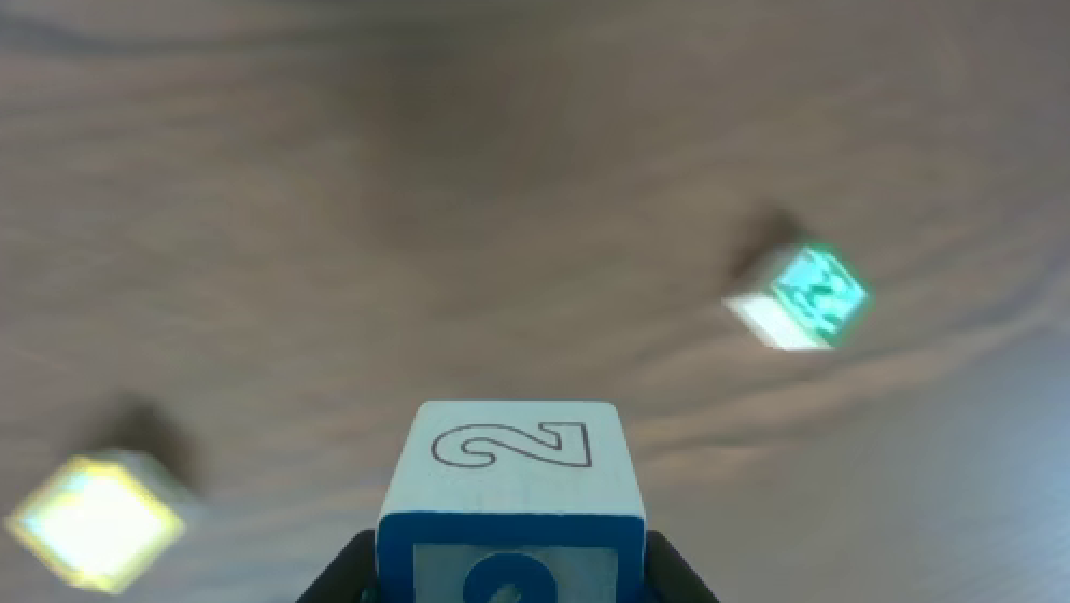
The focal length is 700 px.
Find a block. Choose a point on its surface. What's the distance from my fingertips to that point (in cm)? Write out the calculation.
Where the fingertips would meet: pixel (496, 569), depth: about 9.5 cm
Block: pixel (513, 513), depth: about 7.4 cm
Ahead = object depth - fingertip depth = 7.4 - 9.5 = -2.1 cm
Right of the fingertips: about 0.2 cm
Down from the fingertips: about -1.3 cm
Straight-line distance = sqrt(ahead^2 + right^2 + down^2) = sqrt((-2.1)^2 + 0.2^2 + (-1.3)^2) = 2.5 cm
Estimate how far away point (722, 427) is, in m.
0.278
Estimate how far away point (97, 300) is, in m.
0.242
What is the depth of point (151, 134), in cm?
25.0
